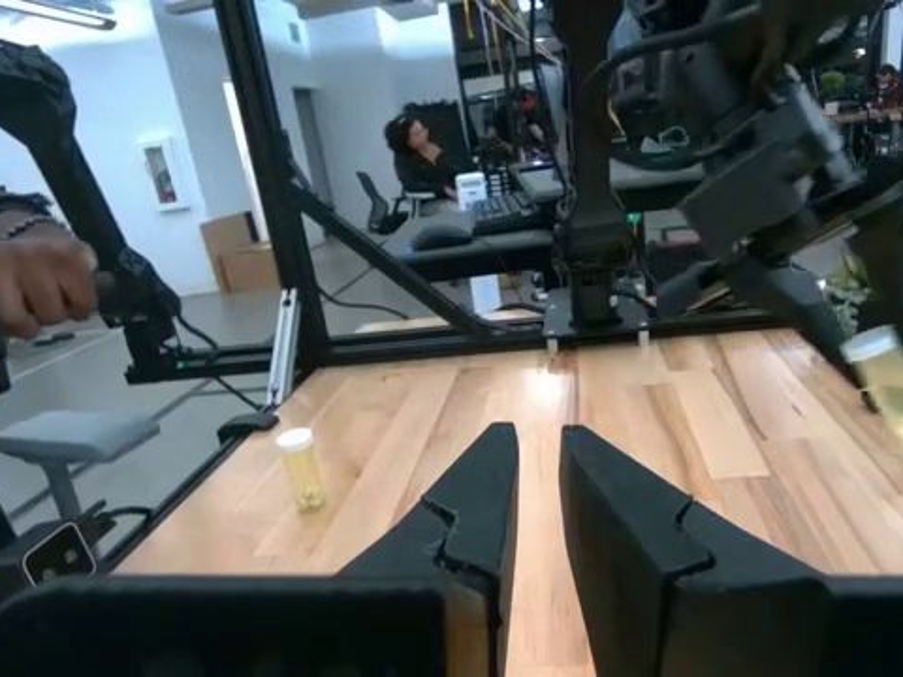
Query: Camera view: the small medicine bottle @ <296, 442> left or right of the gripper?
(A) left
(B) right
Result: (A)
Query: For this image, determine the depth of the small medicine bottle @ <296, 442>.
(A) 1.997 meters
(B) 4.148 meters
(C) 0.463 meters
(D) 0.961 meters
Result: (C)
